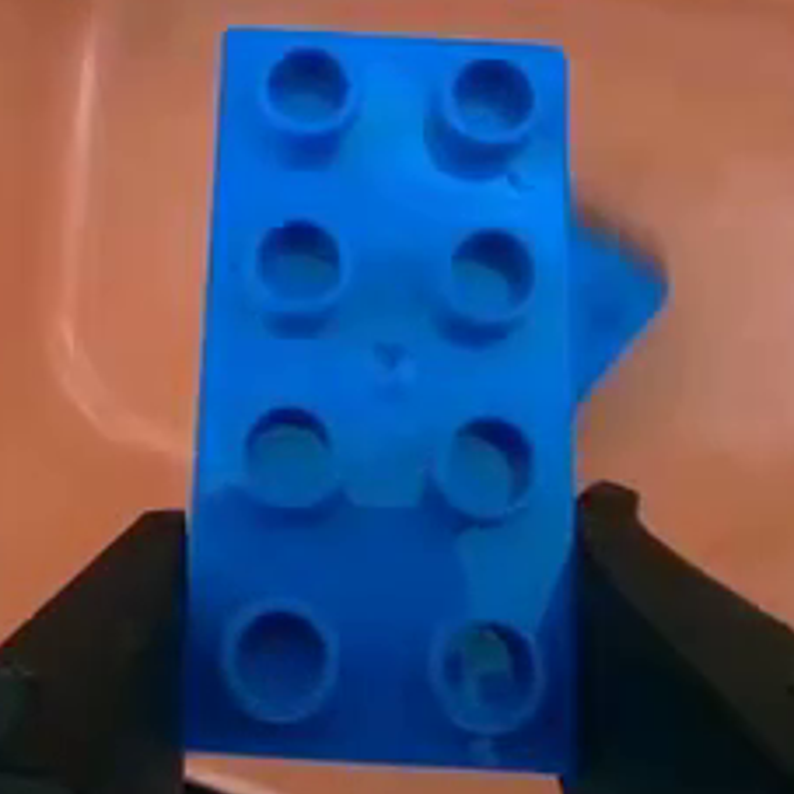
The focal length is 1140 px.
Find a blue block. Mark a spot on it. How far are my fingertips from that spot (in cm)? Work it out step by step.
Where the fingertips would meet: pixel (344, 553), depth ≈ 10.9 cm
Blue block: pixel (424, 316), depth ≈ 9.5 cm
Forward = object depth − fingertip depth = 9.5 − 10.9 = -1.4 cm
Right of the fingertips ≈ 0.5 cm
Down from the fingertips ≈ -2.2 cm
Straight-line distance = √(forward² + right² + down²) = √((-1.4)² + 0.5² + (-2.2)²) = 2.7 cm
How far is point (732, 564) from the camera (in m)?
0.217
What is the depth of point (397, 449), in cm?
9.3
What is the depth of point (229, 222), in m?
0.097
